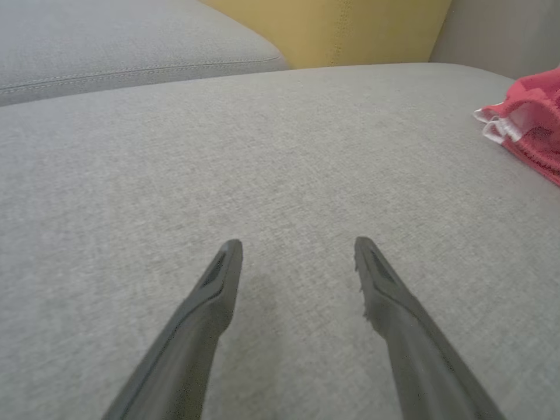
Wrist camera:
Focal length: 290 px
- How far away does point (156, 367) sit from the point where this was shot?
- around 6.0 centimetres
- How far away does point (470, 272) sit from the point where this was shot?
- around 12.2 centimetres
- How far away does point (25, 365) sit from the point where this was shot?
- around 8.3 centimetres
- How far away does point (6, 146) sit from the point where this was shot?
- around 16.6 centimetres
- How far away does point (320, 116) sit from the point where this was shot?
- around 21.6 centimetres
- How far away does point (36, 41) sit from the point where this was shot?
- around 38.7 centimetres
